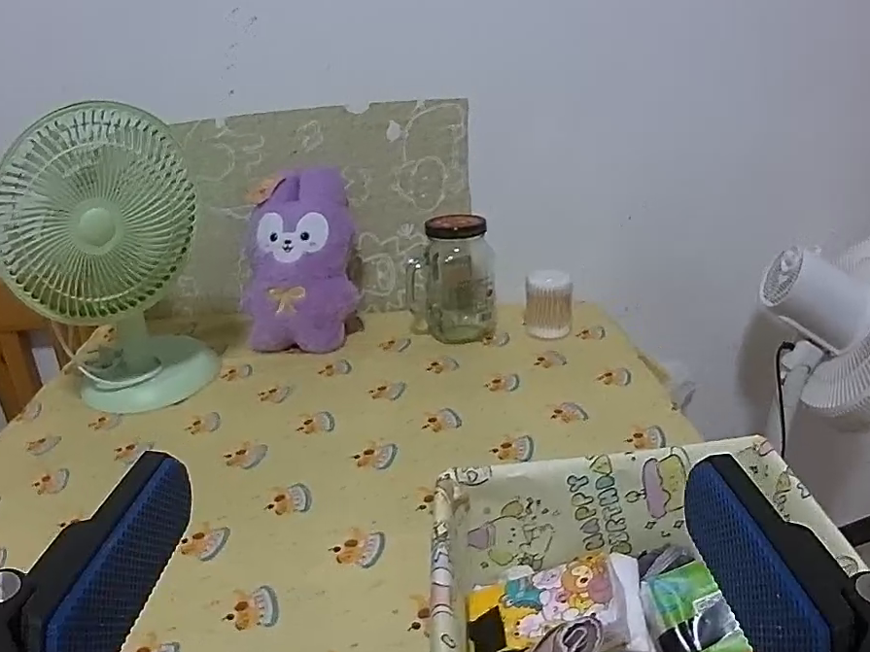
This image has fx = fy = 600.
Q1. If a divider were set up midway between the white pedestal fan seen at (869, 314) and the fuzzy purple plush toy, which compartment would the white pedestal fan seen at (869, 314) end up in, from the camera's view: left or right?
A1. right

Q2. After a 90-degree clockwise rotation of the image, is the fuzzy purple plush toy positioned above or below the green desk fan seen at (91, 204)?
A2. below

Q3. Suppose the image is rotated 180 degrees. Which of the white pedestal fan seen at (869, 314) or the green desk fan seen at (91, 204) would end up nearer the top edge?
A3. the white pedestal fan

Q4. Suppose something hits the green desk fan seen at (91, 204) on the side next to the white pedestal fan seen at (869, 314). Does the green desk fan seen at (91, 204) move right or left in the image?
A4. left

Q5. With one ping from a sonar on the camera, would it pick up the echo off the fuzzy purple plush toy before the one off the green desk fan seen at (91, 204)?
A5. no

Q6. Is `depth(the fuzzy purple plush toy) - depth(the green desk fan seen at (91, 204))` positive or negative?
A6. positive

